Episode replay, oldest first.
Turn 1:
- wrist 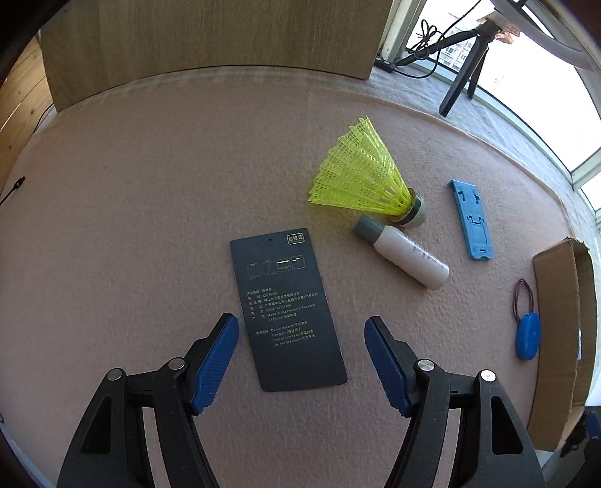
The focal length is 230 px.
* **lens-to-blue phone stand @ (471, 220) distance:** 16.6 centimetres.
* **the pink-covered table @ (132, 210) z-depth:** 13.7 centimetres.
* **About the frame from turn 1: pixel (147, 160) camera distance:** 15.1 centimetres.
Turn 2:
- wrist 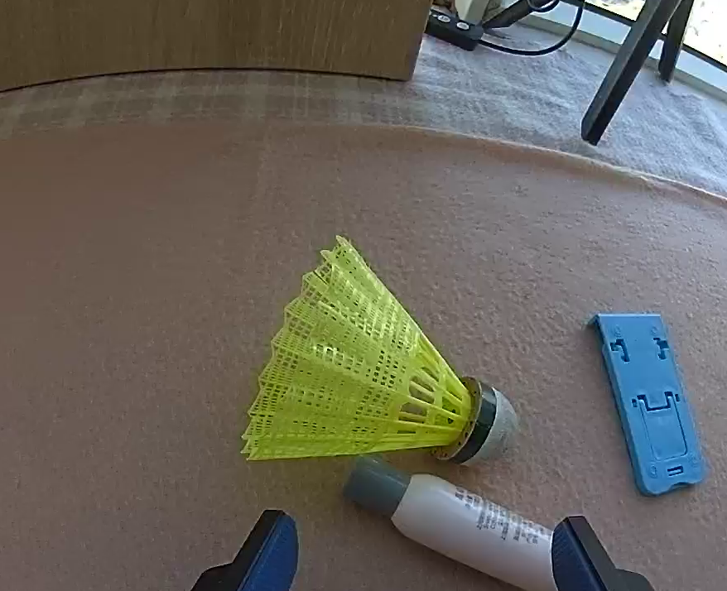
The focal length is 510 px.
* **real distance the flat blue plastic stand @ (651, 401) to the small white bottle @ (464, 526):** 10.1 centimetres.
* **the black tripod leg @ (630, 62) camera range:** 25.6 centimetres.
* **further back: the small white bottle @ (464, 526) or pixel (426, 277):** Pixel (426, 277).
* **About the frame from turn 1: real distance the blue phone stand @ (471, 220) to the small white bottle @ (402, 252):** 10.2 centimetres.
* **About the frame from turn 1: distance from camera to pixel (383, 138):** 18.7 centimetres.
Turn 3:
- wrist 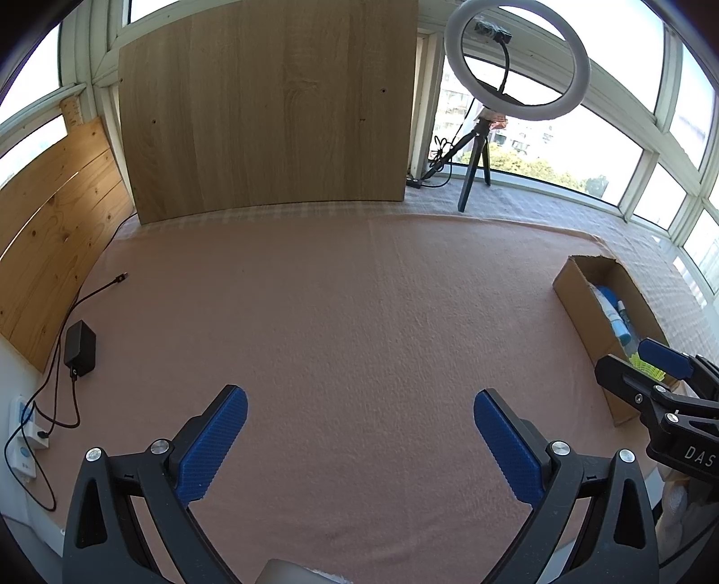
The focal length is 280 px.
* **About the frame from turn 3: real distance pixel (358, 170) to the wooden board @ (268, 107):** 19.5 centimetres.
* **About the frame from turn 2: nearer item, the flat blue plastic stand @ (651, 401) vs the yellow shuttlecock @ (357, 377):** The yellow shuttlecock.
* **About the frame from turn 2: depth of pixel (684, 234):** 24.8 centimetres.
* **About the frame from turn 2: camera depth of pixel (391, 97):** 26.8 centimetres.
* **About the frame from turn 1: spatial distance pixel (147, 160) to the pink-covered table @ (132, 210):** 4.9 centimetres.
